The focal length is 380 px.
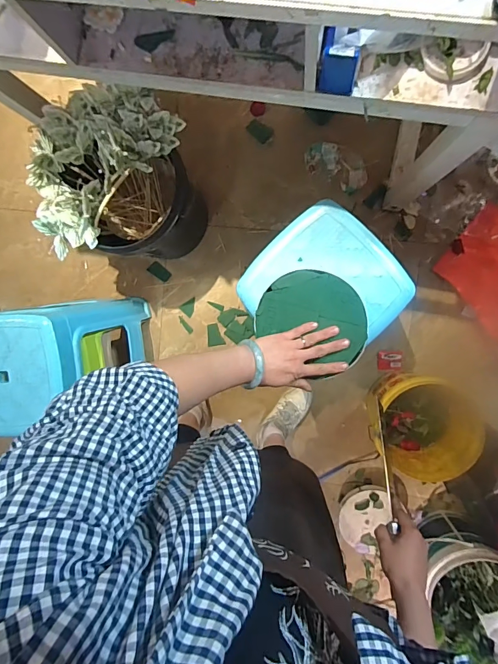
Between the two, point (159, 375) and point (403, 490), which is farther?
point (403, 490)

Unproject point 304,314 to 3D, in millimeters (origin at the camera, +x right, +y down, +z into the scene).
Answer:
(85, -26, 584)

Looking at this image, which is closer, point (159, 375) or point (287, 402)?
point (159, 375)

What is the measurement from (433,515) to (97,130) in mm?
1372

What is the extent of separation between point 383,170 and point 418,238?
8.67 inches

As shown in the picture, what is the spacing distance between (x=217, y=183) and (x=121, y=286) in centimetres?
45.5

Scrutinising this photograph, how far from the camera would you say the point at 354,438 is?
1217 mm

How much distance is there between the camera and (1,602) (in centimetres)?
16.4

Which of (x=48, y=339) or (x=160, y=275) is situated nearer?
(x=48, y=339)

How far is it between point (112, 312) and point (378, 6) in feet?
2.94

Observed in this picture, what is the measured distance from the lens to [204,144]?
119.6cm

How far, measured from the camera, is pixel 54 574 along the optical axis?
181mm

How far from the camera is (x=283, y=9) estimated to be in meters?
0.43

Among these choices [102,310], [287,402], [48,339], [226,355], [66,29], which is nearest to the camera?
[226,355]

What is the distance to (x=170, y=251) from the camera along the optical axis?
1.23m

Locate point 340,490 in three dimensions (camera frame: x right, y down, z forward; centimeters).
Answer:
(29.3, 50.8, 121.8)

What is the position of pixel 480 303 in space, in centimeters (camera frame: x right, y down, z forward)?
(68.6, -8.4, 113.4)

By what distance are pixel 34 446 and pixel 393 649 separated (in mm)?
261

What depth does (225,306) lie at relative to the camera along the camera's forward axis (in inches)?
48.20

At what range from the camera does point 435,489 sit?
1205 mm

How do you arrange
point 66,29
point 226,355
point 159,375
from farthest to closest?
point 66,29
point 226,355
point 159,375

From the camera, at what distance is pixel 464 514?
1.17 metres

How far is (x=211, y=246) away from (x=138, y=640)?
112.5 centimetres
